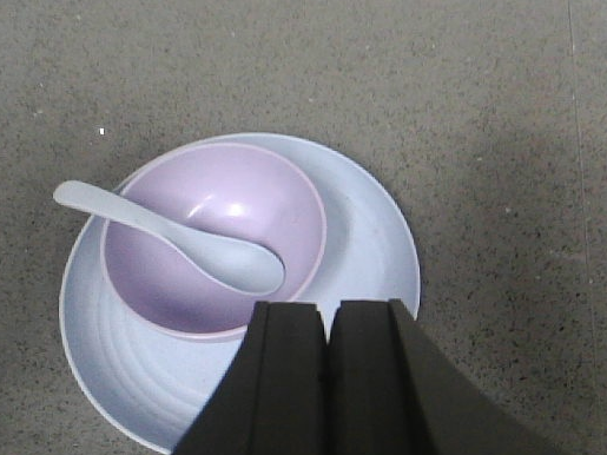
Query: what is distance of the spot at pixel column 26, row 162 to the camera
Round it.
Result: I'd say 45cm.
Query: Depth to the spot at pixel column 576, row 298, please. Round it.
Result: Its depth is about 38cm.
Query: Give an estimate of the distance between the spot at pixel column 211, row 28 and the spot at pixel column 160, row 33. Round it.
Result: 5cm
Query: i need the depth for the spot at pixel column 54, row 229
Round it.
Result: I'd say 42cm.
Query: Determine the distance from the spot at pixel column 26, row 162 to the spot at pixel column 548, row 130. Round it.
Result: 41cm or so.
